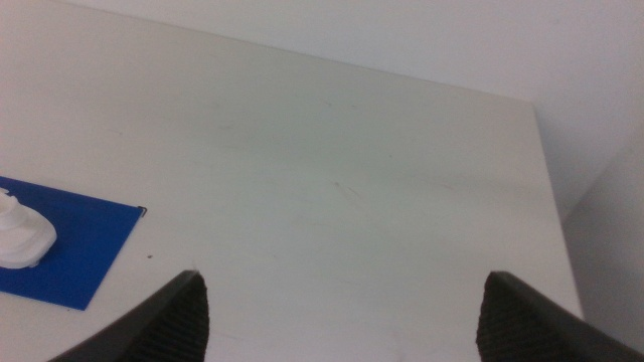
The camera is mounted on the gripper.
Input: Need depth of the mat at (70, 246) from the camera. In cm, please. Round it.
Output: about 38 cm
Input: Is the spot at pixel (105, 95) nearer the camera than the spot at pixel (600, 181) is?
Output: yes
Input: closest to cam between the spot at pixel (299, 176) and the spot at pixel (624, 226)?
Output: the spot at pixel (299, 176)
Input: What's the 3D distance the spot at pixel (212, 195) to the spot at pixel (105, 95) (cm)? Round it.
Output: about 20 cm
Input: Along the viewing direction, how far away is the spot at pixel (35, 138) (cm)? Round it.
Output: about 46 cm
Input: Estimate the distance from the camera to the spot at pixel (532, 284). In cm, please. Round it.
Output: about 42 cm
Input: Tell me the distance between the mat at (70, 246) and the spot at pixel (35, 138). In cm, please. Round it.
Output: about 15 cm
